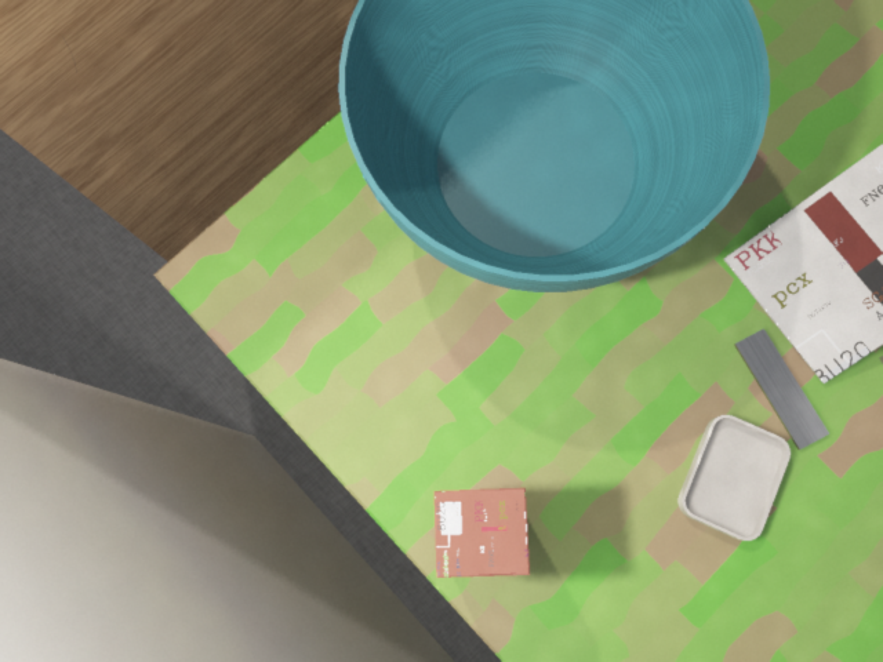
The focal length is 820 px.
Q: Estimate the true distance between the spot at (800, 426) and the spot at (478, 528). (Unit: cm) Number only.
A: 26.9
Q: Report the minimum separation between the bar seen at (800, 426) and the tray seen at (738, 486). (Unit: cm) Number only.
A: 0.8
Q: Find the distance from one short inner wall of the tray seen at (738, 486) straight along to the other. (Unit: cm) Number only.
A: 7.0
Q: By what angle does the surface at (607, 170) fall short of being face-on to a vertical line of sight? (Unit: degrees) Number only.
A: 0
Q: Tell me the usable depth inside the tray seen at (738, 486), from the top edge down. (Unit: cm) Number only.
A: 1.0
